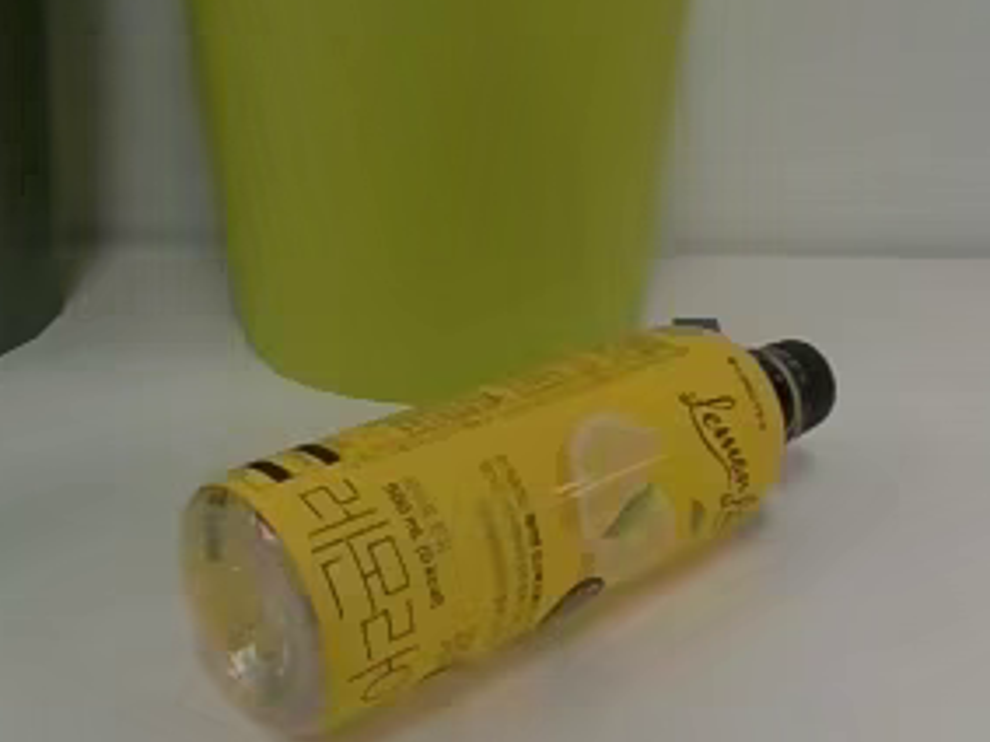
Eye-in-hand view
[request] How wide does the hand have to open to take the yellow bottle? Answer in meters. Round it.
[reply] 0.06 m
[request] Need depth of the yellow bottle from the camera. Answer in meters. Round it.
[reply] 0.29 m
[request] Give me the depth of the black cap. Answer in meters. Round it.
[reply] 0.42 m
